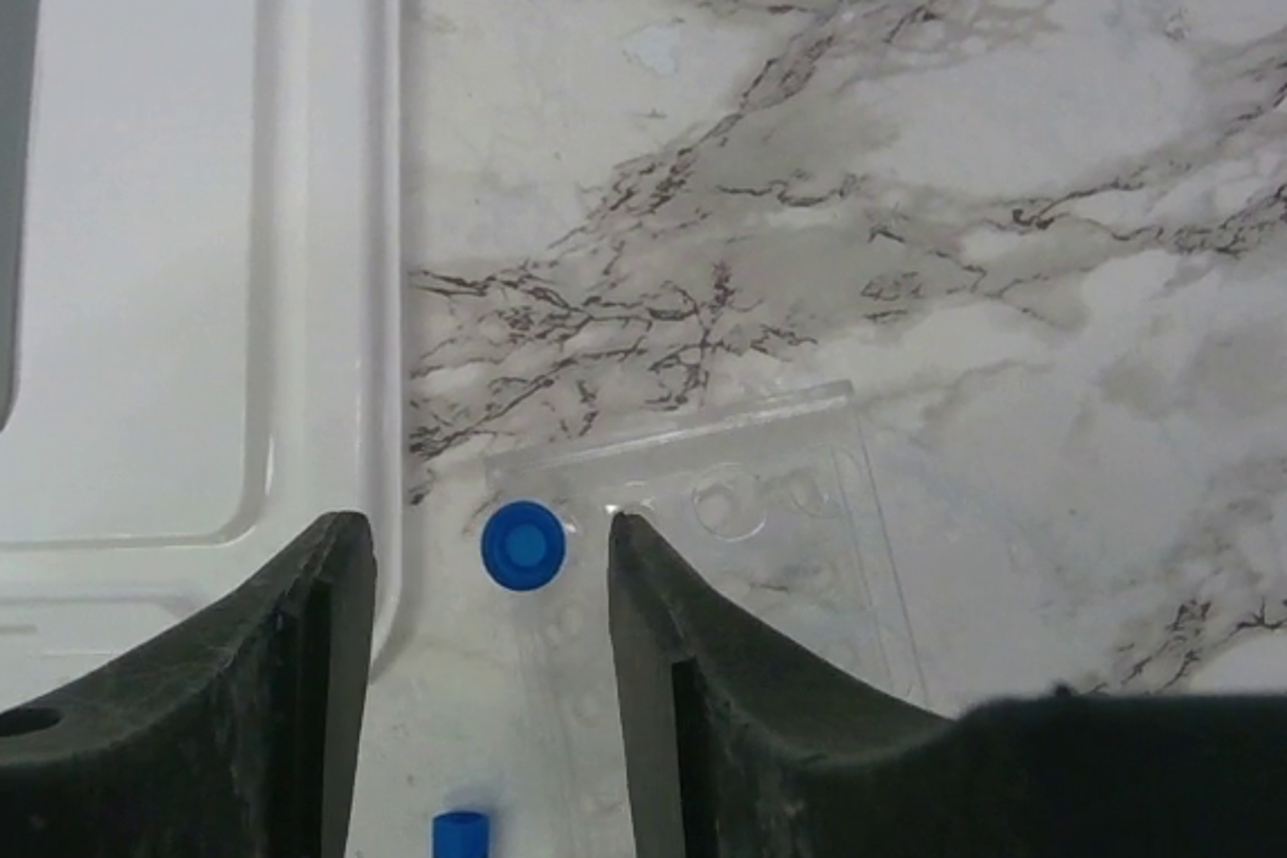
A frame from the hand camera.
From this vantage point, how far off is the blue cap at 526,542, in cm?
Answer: 14.2 cm
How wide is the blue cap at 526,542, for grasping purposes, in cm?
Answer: 1.2 cm
